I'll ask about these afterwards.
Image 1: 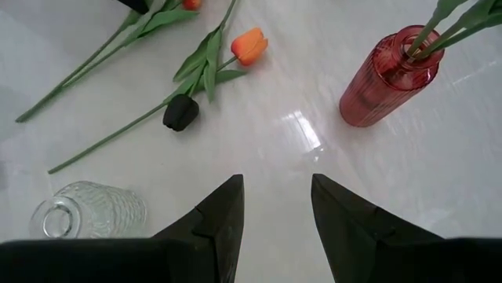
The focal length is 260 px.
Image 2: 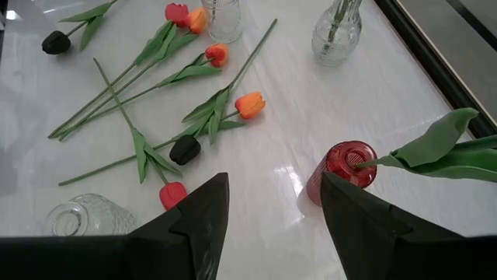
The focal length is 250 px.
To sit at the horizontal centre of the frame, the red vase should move left.
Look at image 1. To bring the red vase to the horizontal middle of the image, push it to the left.
